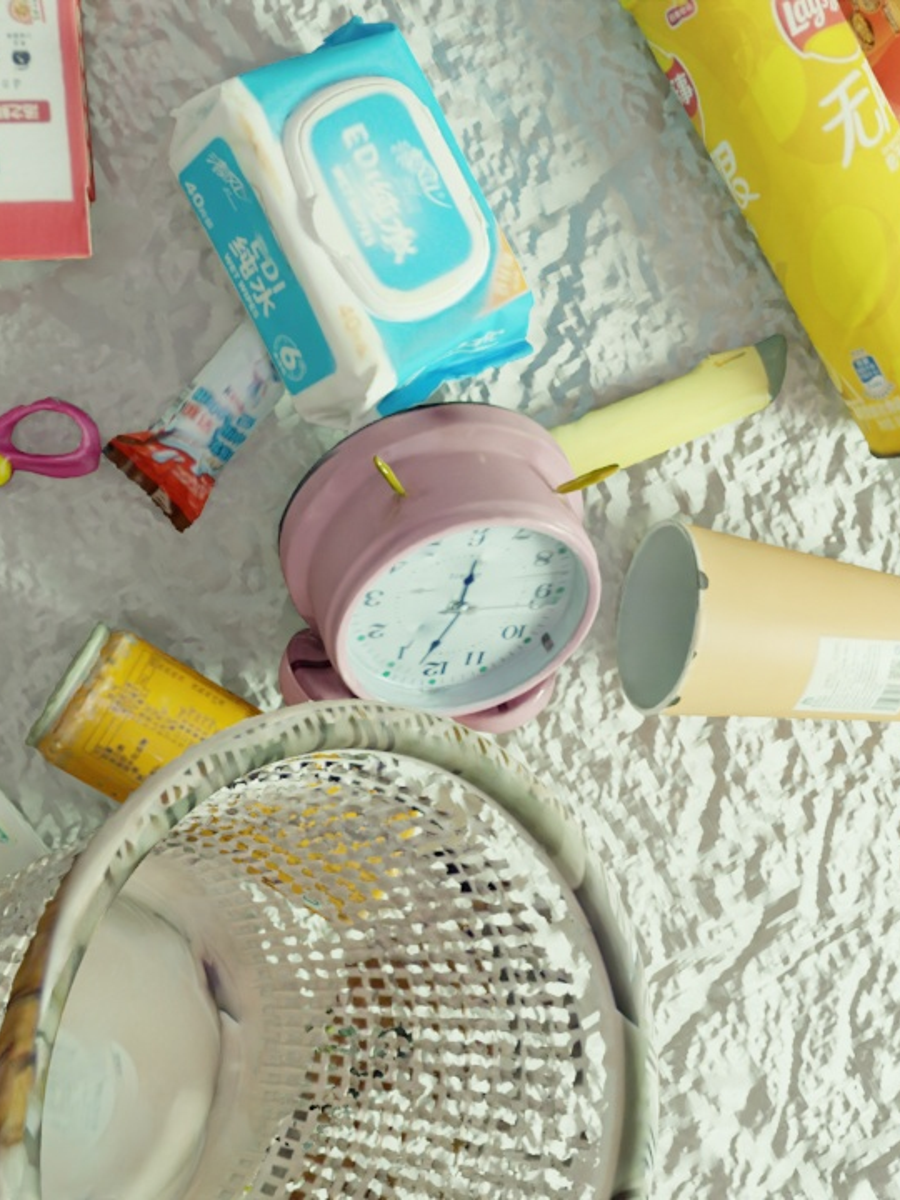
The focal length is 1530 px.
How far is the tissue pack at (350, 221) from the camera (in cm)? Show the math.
Opposite edges: (257, 68), (421, 401)
True size: about 13.6 cm
Size in pixels = sqrt((421 - 257)^2 + (401 - 68)^2) = 371 px
Distance from the camera = focal length * true size / size in pixels = 1530 * 13.6 / 371 = 56.1 cm
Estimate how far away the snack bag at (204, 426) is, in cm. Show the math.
Opposite edges: (124, 474), (263, 341)
True size: about 7.4 cm
Size in pixels = sqrt((263 - 124)^2 + (474 - 341)^2) = 192 px
Distance from the camera = focal length * true size / size in pixels = 1530 * 7.4 / 192 = 59.0 cm
